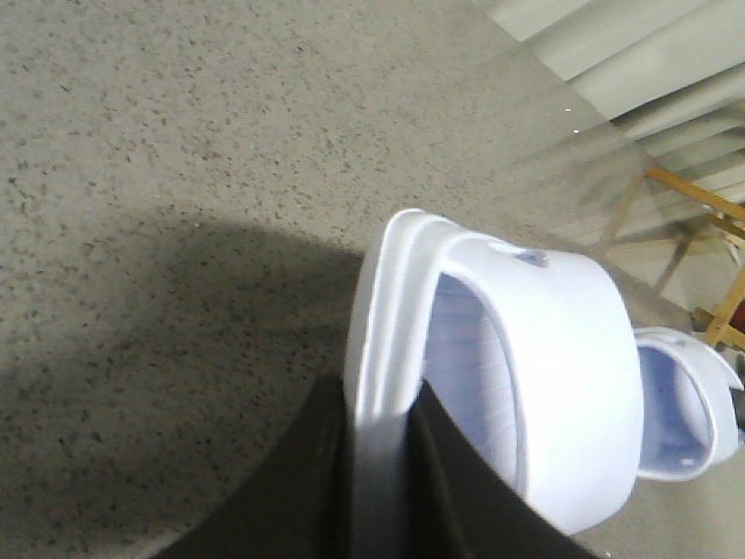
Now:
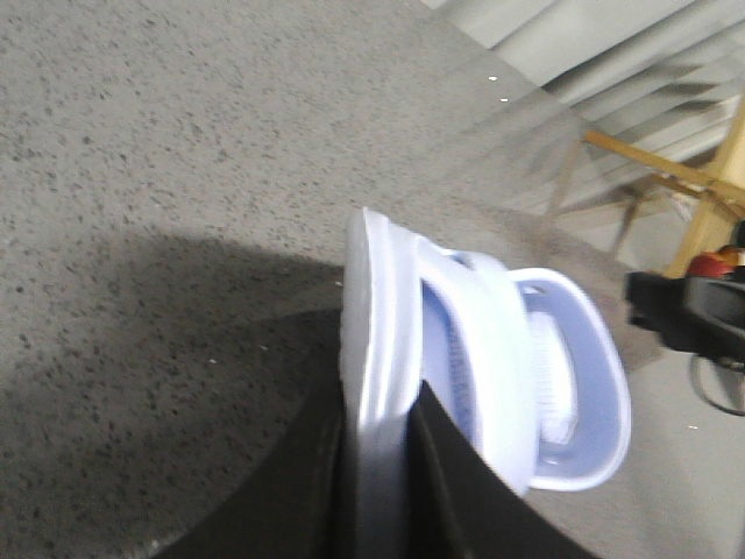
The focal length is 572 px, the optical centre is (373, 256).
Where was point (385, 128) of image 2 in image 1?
[468, 152]
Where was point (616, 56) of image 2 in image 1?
[688, 97]
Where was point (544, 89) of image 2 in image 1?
[612, 122]
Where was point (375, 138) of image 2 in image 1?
[459, 160]
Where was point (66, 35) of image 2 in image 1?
[239, 61]
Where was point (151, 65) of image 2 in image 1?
[295, 88]
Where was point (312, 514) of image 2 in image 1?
on the gripper
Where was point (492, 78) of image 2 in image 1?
[567, 109]
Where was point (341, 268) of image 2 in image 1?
hidden
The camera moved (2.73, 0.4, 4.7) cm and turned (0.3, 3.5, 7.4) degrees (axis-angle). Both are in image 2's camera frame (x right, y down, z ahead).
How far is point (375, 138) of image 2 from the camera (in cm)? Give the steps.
In image 1: (459, 160)
Lens distortion: small
With the camera's turn undone = (459, 160) rotated by (-0.3, -3.5, -7.4) degrees = (411, 156)
Parallax in x = 411 - 375 = 36 px
Pixels from centre = 411 - 373 = 38 px
Depth = (focal length * move right - pixels from centre * move ahead) / parallax = (572 * 2.73 - 38 * 4.7) / 36 = (1561.56 - 178.6) / 36 = 1382.96 / 36 = 38.4 cm
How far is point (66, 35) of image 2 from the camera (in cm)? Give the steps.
In image 1: (239, 61)
Lens distortion: small
With the camera's turn undone = (239, 61) rotated by (-0.3, -3.5, -7.4) degrees = (178, 82)
Parallax in x = 178 - 66 = 112 px
Pixels from centre = 178 - 373 = -195 px
Depth = (focal length * move right - pixels from centre * move ahead) / parallax = (572 * 2.73 - (-195) * 4.7) / 112 = (1561.56 - (-916.5)) / 112 = 2478.06 / 112 = 22.1 cm
